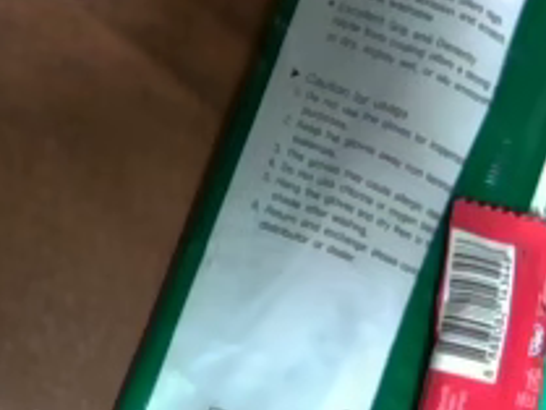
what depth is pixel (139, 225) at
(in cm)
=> about 20.0 cm
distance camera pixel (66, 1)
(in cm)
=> about 19.8 cm
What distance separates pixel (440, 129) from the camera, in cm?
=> about 21.0 cm
